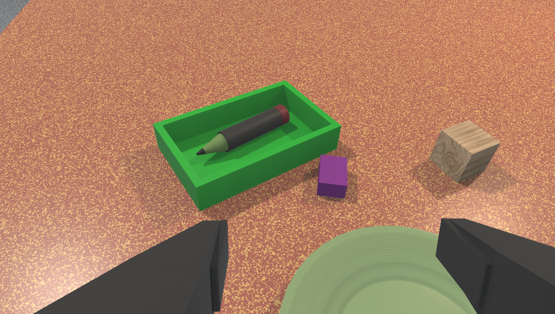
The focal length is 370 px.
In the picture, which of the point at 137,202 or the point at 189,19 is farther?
the point at 189,19

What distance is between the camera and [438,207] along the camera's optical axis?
11.16 inches

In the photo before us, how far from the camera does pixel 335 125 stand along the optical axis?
31.0 cm

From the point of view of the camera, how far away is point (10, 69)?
0.401 metres

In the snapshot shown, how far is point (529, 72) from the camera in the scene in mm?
439

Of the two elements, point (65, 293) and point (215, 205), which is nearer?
point (65, 293)

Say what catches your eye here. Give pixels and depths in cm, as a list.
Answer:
- marker [247, 130]: 31.2 cm
- tray [254, 169]: 27.9 cm
- block [332, 176]: 28.3 cm
- cube [463, 150]: 28.8 cm

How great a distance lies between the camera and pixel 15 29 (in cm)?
46.9

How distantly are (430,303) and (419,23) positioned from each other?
428 millimetres

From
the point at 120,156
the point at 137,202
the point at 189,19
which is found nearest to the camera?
the point at 137,202

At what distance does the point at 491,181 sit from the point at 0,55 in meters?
0.517

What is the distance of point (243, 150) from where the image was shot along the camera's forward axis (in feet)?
1.042

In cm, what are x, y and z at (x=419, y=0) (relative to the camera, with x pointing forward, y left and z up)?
(59.6, -22.6, 25.0)

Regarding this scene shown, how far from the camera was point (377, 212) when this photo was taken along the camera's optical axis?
0.278 meters

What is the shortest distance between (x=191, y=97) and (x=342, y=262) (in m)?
0.230

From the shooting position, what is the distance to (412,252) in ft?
0.787

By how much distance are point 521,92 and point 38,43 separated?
55.5 cm

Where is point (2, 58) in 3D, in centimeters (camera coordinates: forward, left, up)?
(41.7, 30.7, 11.0)
